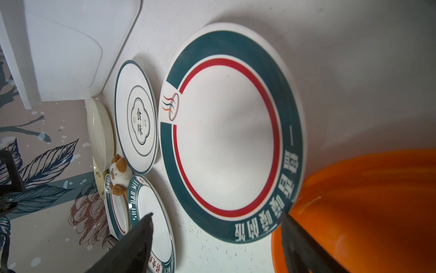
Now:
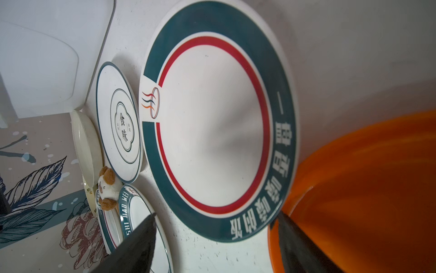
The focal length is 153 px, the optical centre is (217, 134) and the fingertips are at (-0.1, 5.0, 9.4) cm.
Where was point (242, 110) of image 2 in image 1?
[256, 127]
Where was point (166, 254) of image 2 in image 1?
[170, 239]
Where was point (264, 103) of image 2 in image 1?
[276, 128]
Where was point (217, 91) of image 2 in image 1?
[234, 106]
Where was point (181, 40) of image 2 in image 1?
[204, 57]
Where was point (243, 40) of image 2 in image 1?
[261, 69]
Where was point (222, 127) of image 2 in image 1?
[235, 139]
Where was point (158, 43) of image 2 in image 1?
[183, 56]
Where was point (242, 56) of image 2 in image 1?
[259, 83]
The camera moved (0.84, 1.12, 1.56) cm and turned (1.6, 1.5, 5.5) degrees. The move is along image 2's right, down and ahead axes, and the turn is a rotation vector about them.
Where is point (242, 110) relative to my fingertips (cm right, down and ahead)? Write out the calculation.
Match in image 1: (256, 127)
Lens distortion: small
Corrected for the turn = (256, 127) rotated by (-1.6, -1.5, -5.5) degrees = (251, 128)
Parallax in y = 128 - 110 = 18 px
Pixels from centre = 128 - 134 = -6 px
Depth = (focal length × move down - pixels from centre × move ahead) / parallax = (153 × 1.12 - (-6) × 1.56) / 18 = (171.36 - (-9.36)) / 18 = 180.72 / 18 = 10.0 cm
Right of the camera = (x - centre x) × depth / focal length = (242 - 217) × 10.0 / 153 = 1.6 cm
Down from the camera = (y - centre y) × depth / focal length = (110 - 134) × 10.0 / 153 = -1.6 cm
Offset = (right, down, depth) - fingertips = (1.6, -1.6, 10.0) - (-0.1, 5.0, 9.4) = (1.7, -6.6, 0.6) cm
Between the fingers? no
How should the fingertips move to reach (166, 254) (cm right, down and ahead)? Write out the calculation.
Match in image 1: (170, 239)
Lens distortion: small, but non-square pixels can throw off triangulation
Depth ≈ 19.6 cm
Right of the camera ≈ -6.6 cm
Down from the camera ≈ 14.4 cm
Offset = (right, down, depth) - fingertips = (-6.6, 14.4, 19.6) - (-0.1, 5.0, 9.4) = (-6.5, 9.4, 10.2) cm
Between the fingers? no
